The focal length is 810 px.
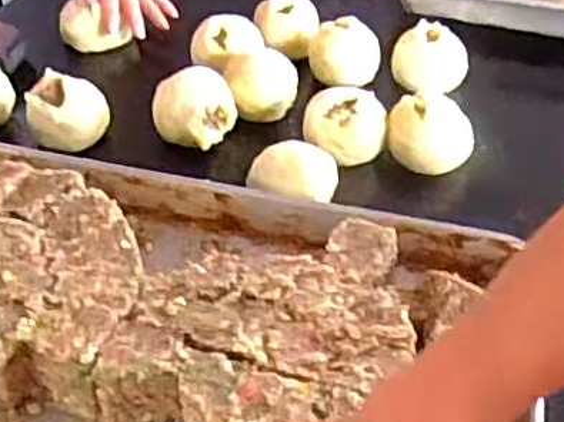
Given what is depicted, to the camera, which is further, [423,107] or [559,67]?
[559,67]

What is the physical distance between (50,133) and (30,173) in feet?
0.328

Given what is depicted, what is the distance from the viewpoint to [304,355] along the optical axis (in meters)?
0.535

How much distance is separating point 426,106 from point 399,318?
10.74 inches

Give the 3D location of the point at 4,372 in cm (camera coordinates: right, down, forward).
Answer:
(-18.5, 10.8, 55.1)

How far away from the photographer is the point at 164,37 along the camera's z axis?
96.4 centimetres

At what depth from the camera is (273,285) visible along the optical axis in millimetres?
579

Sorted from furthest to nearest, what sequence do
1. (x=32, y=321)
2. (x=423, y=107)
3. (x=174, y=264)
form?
(x=423, y=107) > (x=174, y=264) > (x=32, y=321)

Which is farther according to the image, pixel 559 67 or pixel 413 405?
pixel 559 67

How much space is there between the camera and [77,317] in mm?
563

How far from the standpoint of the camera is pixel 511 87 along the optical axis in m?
0.990

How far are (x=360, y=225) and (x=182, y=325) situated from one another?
165 millimetres

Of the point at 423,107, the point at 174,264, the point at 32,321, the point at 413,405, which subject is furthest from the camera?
the point at 423,107

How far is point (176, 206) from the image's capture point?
2.284ft

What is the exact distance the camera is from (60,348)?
0.542 metres

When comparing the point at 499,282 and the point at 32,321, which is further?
the point at 32,321

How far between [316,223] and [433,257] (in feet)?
0.328

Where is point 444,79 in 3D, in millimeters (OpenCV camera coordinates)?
(177, -144, 871)

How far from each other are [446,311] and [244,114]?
0.336 meters

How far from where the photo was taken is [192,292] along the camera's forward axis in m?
0.580

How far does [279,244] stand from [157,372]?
20.0cm

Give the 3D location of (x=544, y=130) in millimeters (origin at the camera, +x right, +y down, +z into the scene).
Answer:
(336, -104, 1026)

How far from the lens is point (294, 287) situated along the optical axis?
0.581 metres
